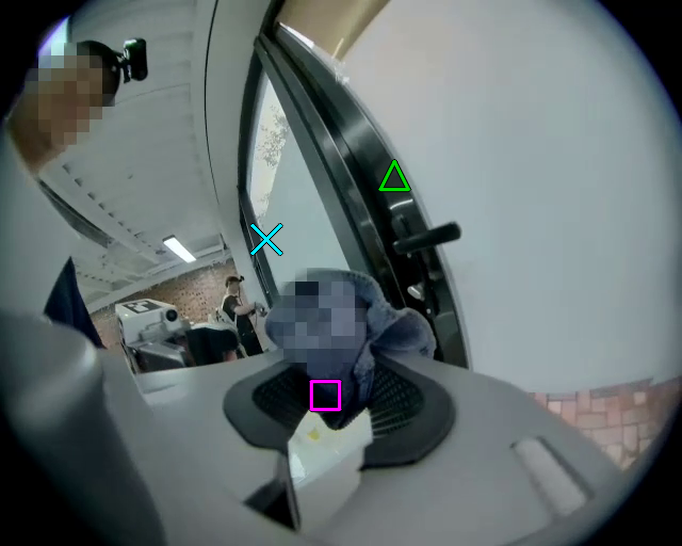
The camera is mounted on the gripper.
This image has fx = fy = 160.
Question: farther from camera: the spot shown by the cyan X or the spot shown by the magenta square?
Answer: The spot shown by the cyan X.

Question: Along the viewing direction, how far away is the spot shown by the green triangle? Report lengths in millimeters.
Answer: Around 259 mm.

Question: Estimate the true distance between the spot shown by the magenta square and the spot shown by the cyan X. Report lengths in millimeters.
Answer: Around 1617 mm.

